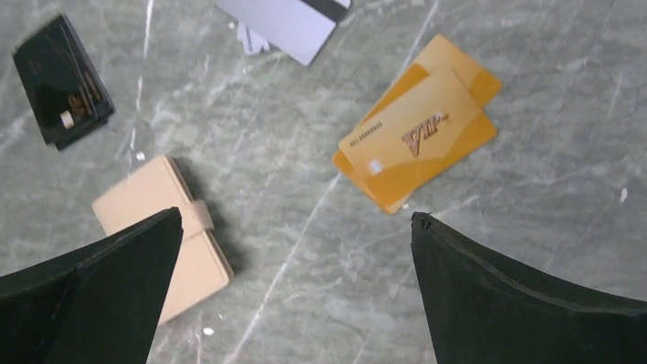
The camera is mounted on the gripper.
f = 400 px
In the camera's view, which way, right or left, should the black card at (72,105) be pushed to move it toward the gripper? right
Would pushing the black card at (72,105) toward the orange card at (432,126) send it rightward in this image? yes
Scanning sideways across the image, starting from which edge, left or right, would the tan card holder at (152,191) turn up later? right
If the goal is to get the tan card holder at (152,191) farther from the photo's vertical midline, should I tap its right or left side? right
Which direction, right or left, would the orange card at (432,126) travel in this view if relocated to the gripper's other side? left
